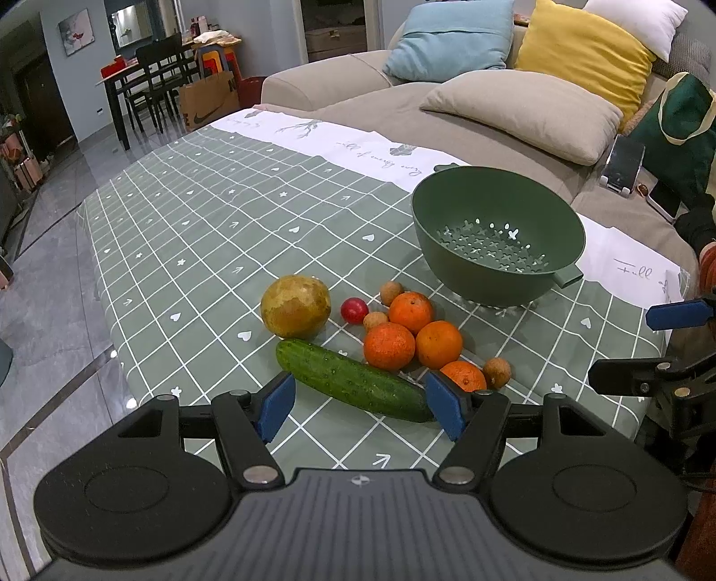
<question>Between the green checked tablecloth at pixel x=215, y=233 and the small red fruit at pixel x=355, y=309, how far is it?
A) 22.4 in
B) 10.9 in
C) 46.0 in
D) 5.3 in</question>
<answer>B) 10.9 in</answer>
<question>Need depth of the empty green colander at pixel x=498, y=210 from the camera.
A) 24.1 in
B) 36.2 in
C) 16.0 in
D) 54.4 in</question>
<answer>C) 16.0 in</answer>
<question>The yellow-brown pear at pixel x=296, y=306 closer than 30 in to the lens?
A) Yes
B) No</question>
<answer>A) Yes</answer>
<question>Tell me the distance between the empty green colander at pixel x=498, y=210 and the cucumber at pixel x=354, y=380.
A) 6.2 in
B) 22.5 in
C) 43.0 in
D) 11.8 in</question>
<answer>D) 11.8 in</answer>
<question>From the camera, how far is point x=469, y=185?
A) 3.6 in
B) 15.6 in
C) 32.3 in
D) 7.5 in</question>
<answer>B) 15.6 in</answer>
